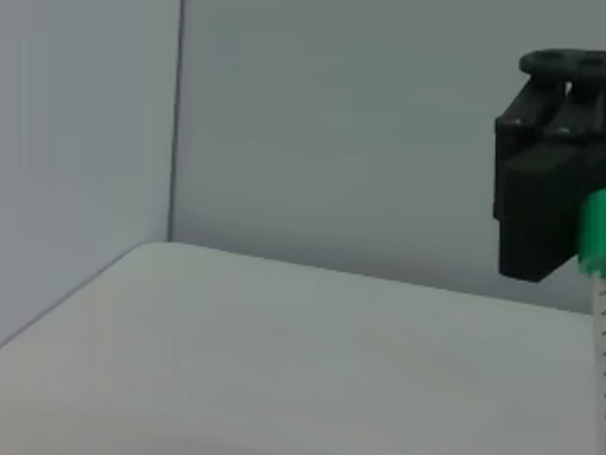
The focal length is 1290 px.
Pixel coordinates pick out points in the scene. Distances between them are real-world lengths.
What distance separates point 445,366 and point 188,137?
0.244m

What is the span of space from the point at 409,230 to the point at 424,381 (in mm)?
153

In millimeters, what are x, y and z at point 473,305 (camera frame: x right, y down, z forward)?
(106, 48, 811)

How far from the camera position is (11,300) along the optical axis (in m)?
0.685

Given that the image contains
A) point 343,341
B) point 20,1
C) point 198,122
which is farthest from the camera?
point 198,122

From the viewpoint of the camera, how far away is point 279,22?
81.0cm

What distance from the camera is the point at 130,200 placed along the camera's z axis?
80.5cm

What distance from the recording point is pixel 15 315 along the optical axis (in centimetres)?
69.5

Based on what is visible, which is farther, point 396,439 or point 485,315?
point 485,315

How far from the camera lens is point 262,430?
631mm

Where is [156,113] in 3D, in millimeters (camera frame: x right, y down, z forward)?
(-93, -72, 818)

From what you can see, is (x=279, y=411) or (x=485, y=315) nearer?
(x=279, y=411)

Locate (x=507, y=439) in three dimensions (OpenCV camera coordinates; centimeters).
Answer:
(10.1, 10.4, 64.8)

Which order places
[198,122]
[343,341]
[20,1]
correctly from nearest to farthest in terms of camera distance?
[20,1]
[343,341]
[198,122]

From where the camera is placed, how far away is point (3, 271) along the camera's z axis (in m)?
0.671

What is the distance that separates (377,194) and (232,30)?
0.459 feet

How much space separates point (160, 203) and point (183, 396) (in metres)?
0.223

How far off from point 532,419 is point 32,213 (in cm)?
28.1

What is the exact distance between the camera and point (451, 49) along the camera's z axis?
2.578ft

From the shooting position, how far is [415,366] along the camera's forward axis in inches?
28.24

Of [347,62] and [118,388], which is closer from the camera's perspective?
[118,388]

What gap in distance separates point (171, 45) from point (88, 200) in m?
0.129

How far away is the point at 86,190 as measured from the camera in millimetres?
742
